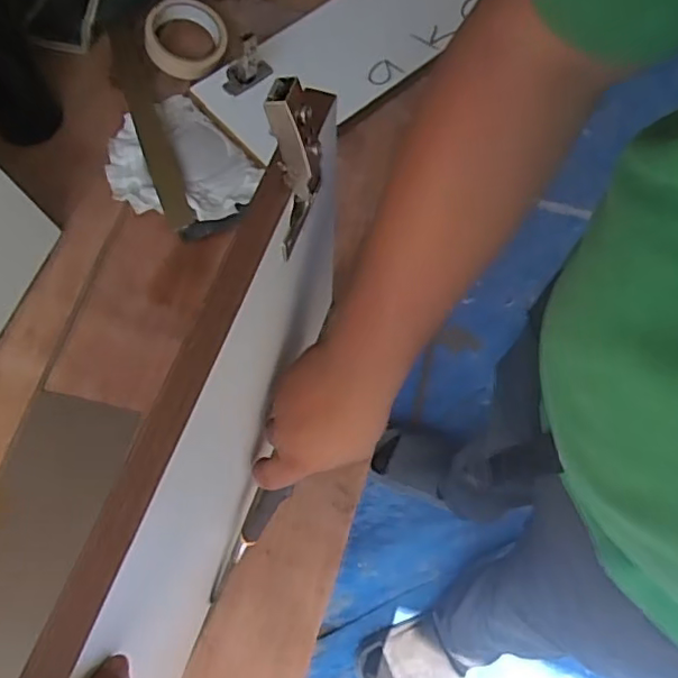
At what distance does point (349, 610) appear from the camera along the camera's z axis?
1179 millimetres

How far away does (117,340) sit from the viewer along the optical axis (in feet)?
2.19

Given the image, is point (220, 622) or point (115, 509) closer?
point (115, 509)

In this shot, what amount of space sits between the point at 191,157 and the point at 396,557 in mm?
826

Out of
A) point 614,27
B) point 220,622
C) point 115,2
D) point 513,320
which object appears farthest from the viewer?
point 513,320

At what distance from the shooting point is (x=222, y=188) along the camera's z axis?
2.363 ft

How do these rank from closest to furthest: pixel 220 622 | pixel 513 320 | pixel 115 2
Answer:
pixel 220 622, pixel 115 2, pixel 513 320

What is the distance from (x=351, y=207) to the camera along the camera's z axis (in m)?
0.75

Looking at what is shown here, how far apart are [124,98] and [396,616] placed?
96.9cm

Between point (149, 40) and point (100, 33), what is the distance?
0.240 ft

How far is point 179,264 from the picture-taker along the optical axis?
703 millimetres

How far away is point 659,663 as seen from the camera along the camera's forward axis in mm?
507

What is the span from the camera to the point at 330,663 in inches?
45.40

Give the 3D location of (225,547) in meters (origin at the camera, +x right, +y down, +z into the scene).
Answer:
(-0.102, 0.186, 0.583)

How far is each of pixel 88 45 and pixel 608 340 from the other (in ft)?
2.48

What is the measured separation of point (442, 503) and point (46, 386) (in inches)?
32.54

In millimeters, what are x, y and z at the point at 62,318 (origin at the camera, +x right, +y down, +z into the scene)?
(-289, -22, 666)

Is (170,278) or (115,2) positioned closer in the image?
(170,278)

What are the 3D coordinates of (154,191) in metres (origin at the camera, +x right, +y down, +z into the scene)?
(-0.205, -0.164, 0.706)

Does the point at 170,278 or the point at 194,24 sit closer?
the point at 170,278

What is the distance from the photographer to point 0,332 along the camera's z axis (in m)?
0.67

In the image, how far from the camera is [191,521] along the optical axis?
22.87 inches

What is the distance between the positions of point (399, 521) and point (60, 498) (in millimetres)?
747
